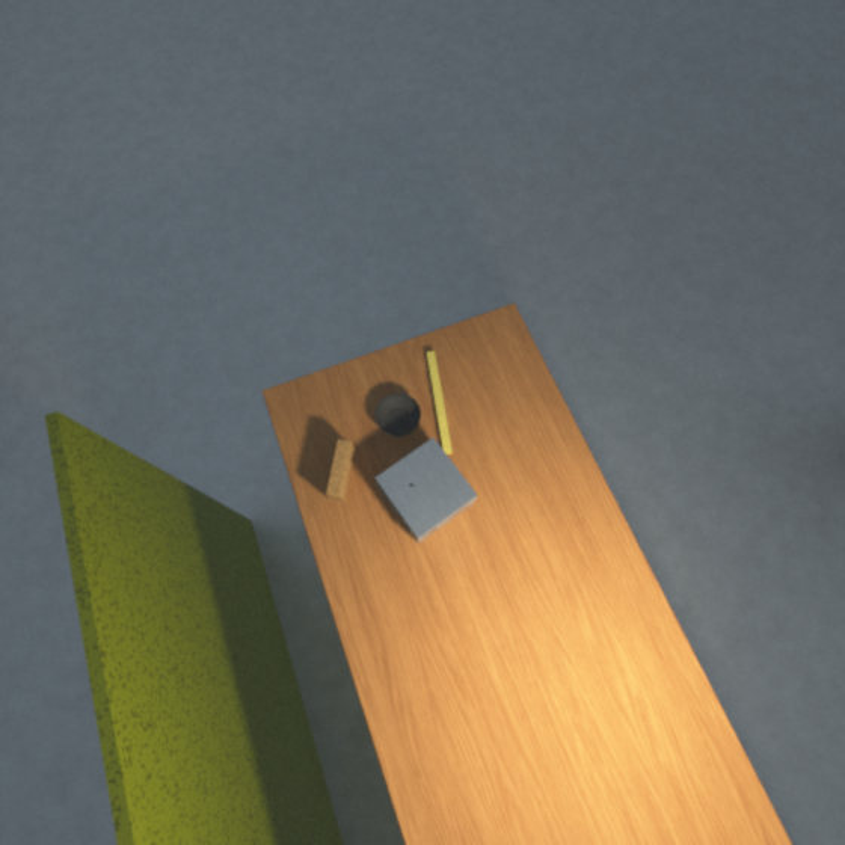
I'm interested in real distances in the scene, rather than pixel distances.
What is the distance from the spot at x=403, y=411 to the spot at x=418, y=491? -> 18 centimetres
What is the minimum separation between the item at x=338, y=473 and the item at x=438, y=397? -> 16 centimetres
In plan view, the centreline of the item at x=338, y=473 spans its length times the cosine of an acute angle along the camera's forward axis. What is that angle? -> 9 deg
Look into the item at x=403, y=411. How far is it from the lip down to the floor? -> 2 centimetres
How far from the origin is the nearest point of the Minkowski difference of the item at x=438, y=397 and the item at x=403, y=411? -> 3 centimetres
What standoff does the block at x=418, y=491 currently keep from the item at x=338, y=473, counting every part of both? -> 5 centimetres
